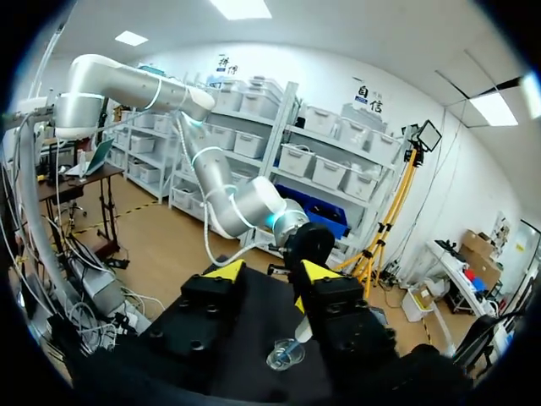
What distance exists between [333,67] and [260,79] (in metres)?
1.02

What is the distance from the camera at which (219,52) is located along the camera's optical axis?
200.1 cm

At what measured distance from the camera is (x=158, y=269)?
1192 millimetres

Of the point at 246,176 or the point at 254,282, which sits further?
the point at 246,176

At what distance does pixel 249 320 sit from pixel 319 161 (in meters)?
1.31

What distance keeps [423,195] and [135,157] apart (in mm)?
4565

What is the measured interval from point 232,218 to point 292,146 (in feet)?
3.99

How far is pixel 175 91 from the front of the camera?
0.37m

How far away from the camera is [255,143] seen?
5.521 ft

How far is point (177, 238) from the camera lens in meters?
1.65

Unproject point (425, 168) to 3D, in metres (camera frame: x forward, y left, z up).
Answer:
(1.659, -1.953, 0.371)

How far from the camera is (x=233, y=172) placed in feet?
5.90

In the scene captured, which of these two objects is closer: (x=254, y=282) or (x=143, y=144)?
(x=254, y=282)

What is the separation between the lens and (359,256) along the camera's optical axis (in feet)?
4.81

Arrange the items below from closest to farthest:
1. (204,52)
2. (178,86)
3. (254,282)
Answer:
(178,86) → (254,282) → (204,52)

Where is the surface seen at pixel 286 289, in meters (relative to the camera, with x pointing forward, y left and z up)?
(0.550, -0.041, -0.314)

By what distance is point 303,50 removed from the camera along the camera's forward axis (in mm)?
1747

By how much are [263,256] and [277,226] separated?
151.0 centimetres

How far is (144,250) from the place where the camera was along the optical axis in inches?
51.02

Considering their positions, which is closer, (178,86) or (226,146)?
(178,86)

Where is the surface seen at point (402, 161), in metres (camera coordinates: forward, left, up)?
(1.292, -1.170, 0.323)

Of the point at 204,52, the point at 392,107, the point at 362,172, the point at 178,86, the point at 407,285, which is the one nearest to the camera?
the point at 178,86

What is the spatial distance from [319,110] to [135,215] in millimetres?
2326
